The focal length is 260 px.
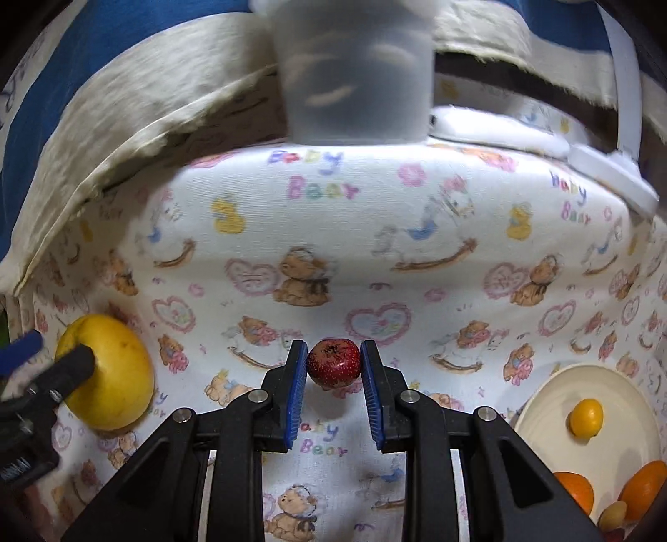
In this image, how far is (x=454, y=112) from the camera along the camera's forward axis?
11.6 centimetres

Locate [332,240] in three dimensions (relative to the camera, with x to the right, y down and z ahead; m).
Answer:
(-0.001, -0.017, 0.107)

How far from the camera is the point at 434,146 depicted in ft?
0.316

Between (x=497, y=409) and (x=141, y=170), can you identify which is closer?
(x=141, y=170)

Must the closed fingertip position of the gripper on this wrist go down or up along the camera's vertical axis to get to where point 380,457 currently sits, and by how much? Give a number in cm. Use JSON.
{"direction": "down", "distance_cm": 6.7}

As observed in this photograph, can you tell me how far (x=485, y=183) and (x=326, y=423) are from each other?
15.7 centimetres

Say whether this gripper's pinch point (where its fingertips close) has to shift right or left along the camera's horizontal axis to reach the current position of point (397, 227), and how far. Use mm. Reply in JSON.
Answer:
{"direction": "right", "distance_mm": 25}

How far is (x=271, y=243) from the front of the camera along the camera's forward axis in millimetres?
110

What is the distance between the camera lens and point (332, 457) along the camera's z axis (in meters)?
0.124

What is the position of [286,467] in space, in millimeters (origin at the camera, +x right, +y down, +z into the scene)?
(-28, 109, 119)

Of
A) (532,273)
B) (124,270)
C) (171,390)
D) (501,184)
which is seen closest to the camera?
(501,184)

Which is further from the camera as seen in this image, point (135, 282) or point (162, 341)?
point (162, 341)

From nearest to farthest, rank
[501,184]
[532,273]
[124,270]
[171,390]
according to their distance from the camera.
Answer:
[501,184] → [532,273] → [124,270] → [171,390]

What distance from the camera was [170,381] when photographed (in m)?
0.162

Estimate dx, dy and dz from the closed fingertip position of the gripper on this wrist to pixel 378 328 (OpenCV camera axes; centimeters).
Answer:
(2.4, -1.0, 1.0)

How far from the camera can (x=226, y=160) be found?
0.320ft

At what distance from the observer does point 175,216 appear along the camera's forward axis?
0.343 feet

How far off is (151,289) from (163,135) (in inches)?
3.99

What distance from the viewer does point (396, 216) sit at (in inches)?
3.87

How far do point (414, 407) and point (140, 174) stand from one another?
16.1 centimetres

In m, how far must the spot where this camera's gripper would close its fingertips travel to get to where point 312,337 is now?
0.022

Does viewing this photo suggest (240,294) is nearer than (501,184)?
No

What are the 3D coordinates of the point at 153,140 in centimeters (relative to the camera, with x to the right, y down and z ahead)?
(-7.4, -5.8, 7.4)

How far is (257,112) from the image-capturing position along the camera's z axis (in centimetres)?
15.1

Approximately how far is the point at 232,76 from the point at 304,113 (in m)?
0.042

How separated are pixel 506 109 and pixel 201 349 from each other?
0.316 meters

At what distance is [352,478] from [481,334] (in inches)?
4.53
